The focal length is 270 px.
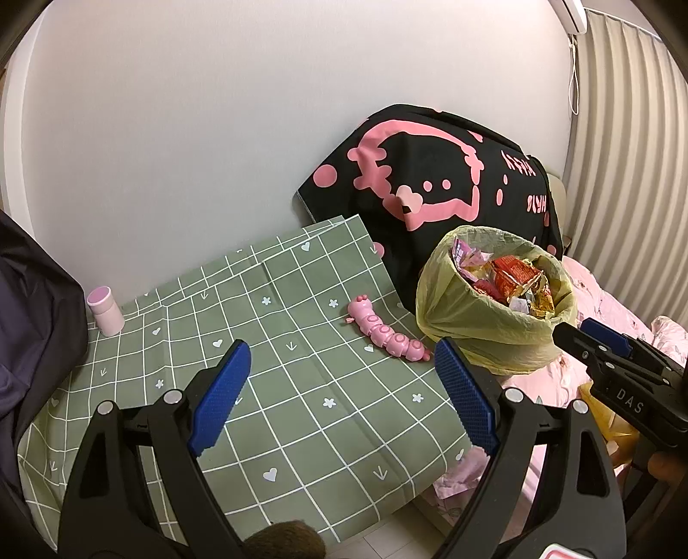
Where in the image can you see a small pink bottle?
(105, 312)

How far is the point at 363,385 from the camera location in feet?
0.98

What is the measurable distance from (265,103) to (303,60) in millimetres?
101

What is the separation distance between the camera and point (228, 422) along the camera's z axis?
0.24 m

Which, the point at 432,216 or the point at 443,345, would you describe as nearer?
the point at 443,345

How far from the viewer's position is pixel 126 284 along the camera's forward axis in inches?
13.55

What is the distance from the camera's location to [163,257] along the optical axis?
368mm

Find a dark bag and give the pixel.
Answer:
[29,336]

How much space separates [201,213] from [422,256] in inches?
15.20

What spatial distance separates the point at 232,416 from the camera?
24.4cm

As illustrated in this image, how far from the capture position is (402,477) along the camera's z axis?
202mm

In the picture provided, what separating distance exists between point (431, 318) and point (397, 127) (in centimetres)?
33.4

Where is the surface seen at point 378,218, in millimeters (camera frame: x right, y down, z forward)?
(68, -103, 462)

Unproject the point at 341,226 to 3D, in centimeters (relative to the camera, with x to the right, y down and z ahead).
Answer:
(0.1, -7.9, 41.7)

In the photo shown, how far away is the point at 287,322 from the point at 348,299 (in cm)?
10.4

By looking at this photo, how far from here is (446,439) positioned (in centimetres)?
23.8

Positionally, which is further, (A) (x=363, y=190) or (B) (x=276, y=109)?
(A) (x=363, y=190)

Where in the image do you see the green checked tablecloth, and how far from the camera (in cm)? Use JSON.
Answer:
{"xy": [278, 364], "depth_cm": 31.4}

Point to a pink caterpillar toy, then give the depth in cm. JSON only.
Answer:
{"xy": [385, 334], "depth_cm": 34.9}

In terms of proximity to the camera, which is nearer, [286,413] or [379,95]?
[286,413]

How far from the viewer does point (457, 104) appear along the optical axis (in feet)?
1.73

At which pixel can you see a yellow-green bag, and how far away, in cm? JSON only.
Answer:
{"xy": [486, 330], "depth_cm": 27.3}
